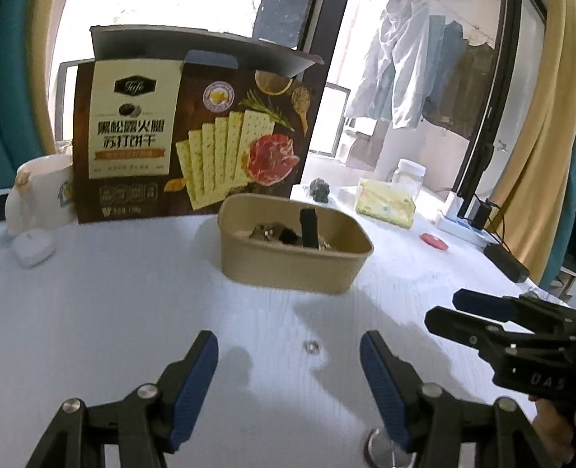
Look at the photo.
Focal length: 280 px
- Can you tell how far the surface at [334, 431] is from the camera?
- 6.1 inches
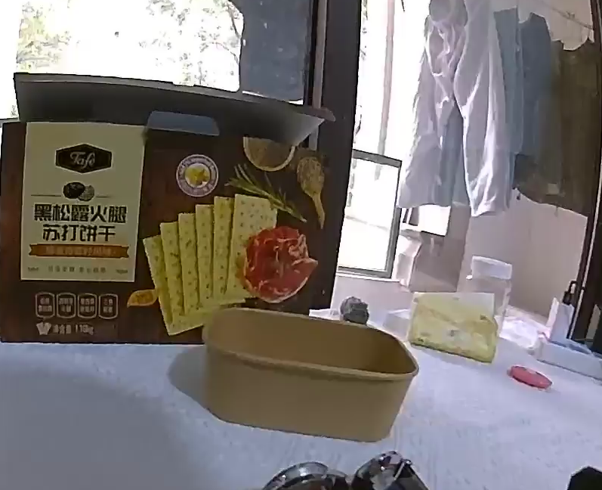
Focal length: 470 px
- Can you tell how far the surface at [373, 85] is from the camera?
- 106.3 inches
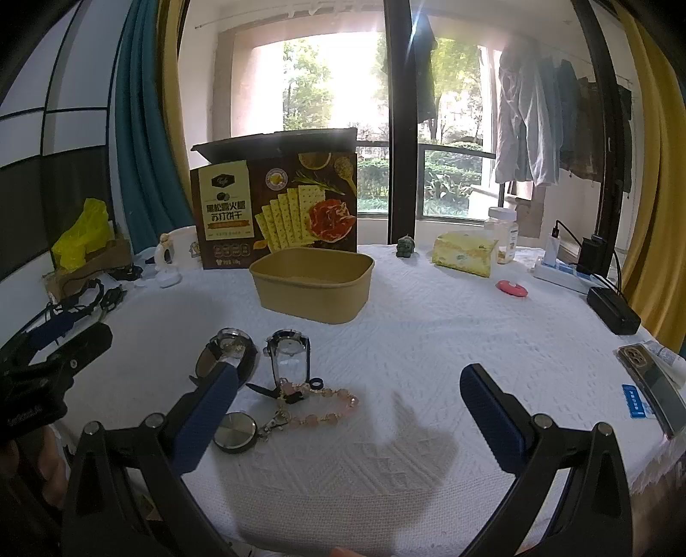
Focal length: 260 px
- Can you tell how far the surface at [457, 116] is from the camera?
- 75.9 inches
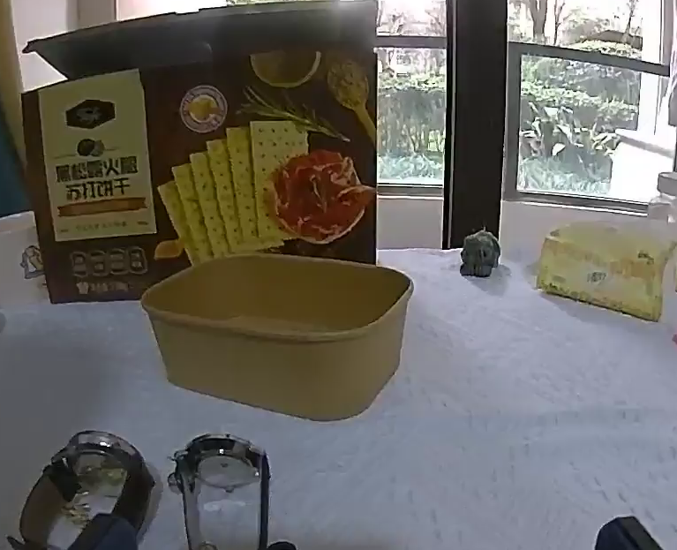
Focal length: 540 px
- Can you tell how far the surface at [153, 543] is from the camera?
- 8.2 inches
